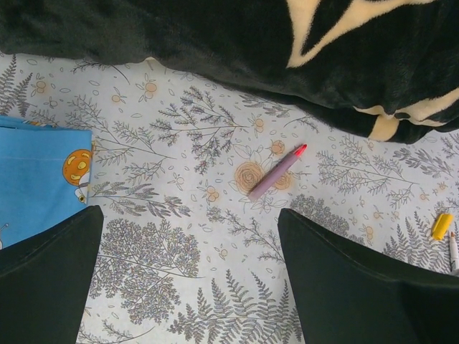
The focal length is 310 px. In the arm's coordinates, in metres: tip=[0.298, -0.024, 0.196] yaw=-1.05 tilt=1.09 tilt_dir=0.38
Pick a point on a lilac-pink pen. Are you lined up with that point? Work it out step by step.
Lilac-pink pen: at (289, 160)
Where the gripper would land if lowered straight down: (148, 226)
Error right in the image ≈ 0.167 m
Error up in the image ≈ 0.082 m
Image right, in the arm's axes = (cos(yaw), sin(yaw)) = (cos(-1.05), sin(-1.05)) = (0.498, -0.867)
Image up, in the arm's axes = (-sin(yaw), cos(yaw)) = (0.867, 0.498)
Move = error right · image right + error up · image up = 0.167 · (0.498, -0.867) + 0.082 · (0.867, 0.498) = (0.154, -0.104) m
Goal = tip + move = (0.298, -0.024) + (0.154, -0.104) = (0.452, -0.128) m
Distance to move = √(0.154² + (-0.104)²) = 0.186 m
Lined up (within 0.02 m)? 0.186 ≥ 0.02, so no
